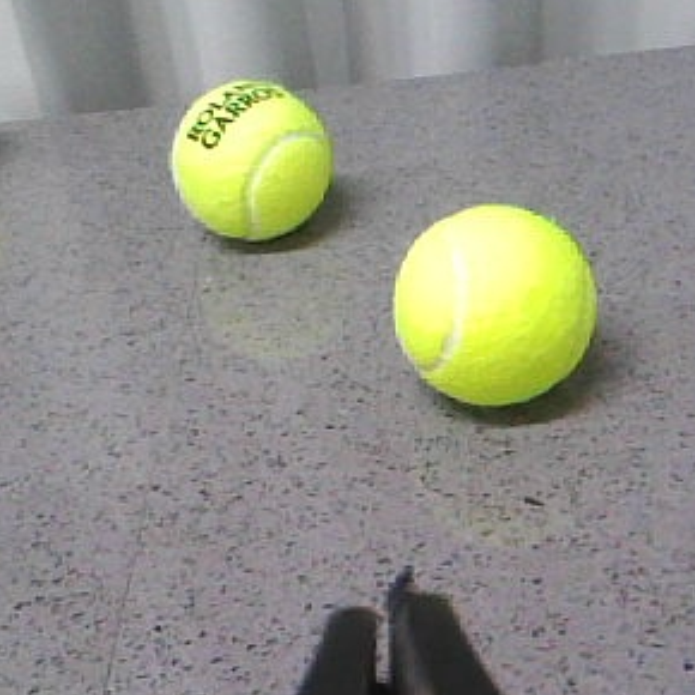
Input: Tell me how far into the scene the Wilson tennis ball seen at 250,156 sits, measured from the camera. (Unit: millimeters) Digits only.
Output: 476
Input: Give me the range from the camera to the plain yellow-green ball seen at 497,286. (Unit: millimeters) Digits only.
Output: 367
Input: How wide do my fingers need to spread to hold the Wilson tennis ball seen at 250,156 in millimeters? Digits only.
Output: 66
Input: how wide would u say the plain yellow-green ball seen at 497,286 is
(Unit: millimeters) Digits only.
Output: 65
